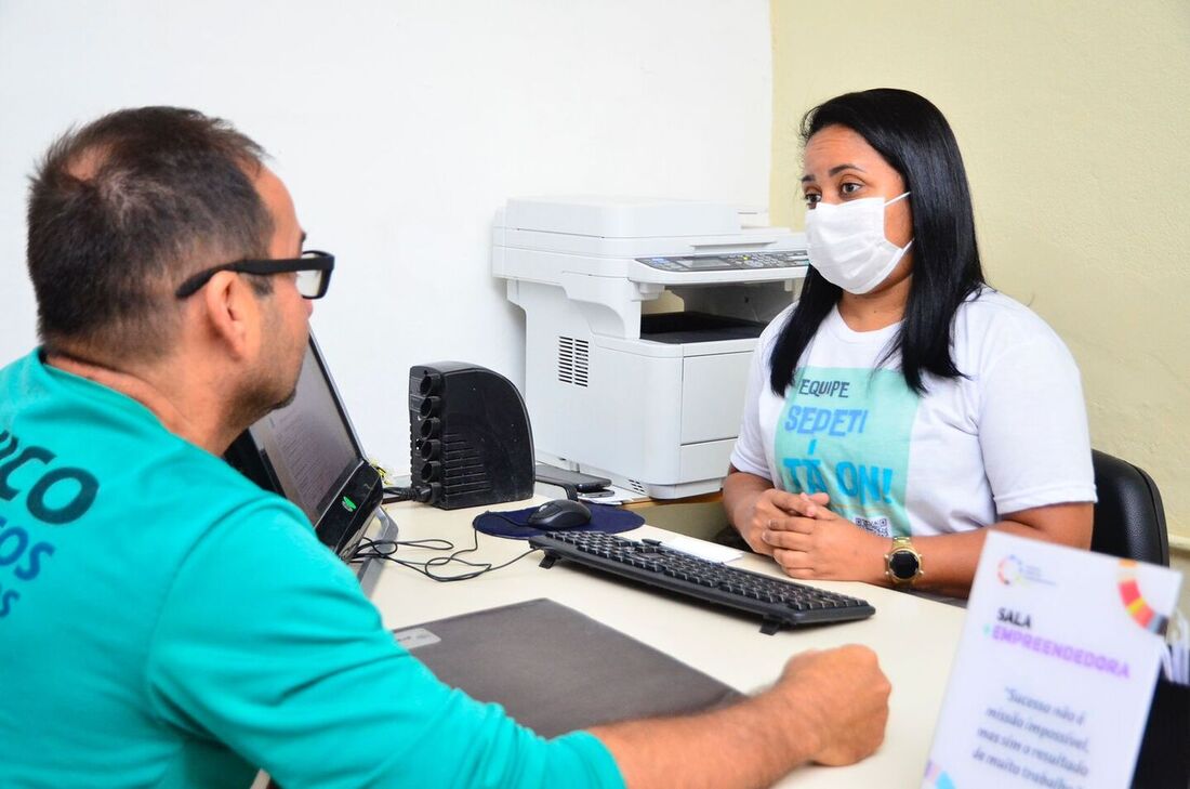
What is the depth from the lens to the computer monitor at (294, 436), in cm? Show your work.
Opposite edges: (243, 432), (364, 535)
Physical span parallel to the image plane ≈ 21.4 cm
Apparent span = √((364 - 243)² + (535 - 432)²) = 159 px
Focal length ≈ 1100 px
Distance from the camera = focal length · physical span / apparent span = 1100 · 21.4 / 159 = 148.1 cm
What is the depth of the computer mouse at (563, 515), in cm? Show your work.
Opposite edges: (527, 519), (592, 518)
Physical span parallel to the image plane ≈ 10.3 cm
Apparent span = √((592 - 527)² + (519 - 518)²) = 65 px
Distance from the camera = focal length · physical span / apparent span = 1100 · 10.3 / 65 = 174.3 cm
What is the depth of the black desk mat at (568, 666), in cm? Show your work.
Opposite edges: (396, 629), (740, 697)
Physical span parallel to the image plane ≈ 35.9 cm
Apparent span = √((740 - 396)² + (697 - 629)²) = 351 px
Distance from the camera = focal length · physical span / apparent span = 1100 · 35.9 / 351 = 112.5 cm
